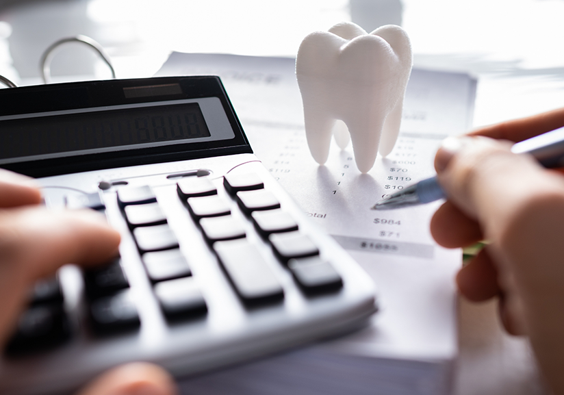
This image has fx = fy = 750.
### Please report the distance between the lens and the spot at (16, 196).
22.6 centimeters, roughly.

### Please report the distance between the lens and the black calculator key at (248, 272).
21.6 centimeters, roughly.

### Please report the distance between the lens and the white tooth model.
28.2 centimeters, roughly.

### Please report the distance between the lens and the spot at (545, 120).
26.7 centimeters, roughly.

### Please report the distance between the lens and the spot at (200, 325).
20.3 centimeters, roughly.

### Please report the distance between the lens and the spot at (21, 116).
28.5 centimeters, roughly.

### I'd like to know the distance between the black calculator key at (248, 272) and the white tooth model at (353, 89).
9.8 centimeters or so.

